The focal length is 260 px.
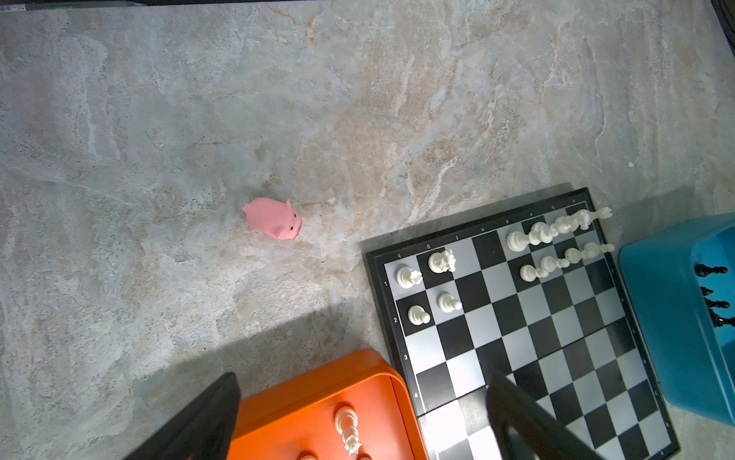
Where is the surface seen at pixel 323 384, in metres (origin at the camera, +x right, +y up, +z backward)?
(-0.029, -0.104, -0.196)

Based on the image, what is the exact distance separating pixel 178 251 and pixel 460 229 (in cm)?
26.2

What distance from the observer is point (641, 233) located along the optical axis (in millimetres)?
333

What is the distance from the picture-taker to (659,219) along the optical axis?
1.124 ft

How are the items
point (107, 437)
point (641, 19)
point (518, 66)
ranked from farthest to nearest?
point (641, 19), point (518, 66), point (107, 437)

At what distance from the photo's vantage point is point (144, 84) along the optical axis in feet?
0.779

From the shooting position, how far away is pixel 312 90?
0.270 meters

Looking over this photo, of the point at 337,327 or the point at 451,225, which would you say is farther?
the point at 451,225

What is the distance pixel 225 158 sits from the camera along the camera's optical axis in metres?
0.243

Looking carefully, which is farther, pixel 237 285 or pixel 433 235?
pixel 433 235

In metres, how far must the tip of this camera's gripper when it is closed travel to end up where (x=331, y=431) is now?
0.169

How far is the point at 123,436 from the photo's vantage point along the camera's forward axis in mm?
197

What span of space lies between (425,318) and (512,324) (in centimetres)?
10.7

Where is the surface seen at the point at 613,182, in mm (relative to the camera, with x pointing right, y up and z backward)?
(327, 66, -336)

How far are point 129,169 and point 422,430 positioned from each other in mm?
333

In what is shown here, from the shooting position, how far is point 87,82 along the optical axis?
0.228 m

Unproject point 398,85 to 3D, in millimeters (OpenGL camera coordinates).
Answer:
(40, 159, -292)

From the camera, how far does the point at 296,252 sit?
9.58 inches

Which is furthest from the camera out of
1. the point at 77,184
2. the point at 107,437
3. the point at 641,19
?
the point at 641,19

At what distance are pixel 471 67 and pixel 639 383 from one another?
1.253 feet

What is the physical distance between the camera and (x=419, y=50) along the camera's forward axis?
1.001 feet

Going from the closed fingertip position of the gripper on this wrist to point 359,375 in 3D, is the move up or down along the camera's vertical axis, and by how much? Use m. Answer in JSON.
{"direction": "down", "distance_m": 0.044}

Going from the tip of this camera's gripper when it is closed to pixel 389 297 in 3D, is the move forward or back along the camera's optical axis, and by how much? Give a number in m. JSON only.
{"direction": "forward", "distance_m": 0.144}

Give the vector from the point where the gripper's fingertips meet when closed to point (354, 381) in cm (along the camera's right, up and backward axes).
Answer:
(-0.5, -4.4, -8.8)

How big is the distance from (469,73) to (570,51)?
0.170 m

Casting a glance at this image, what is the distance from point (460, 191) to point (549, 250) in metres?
0.112
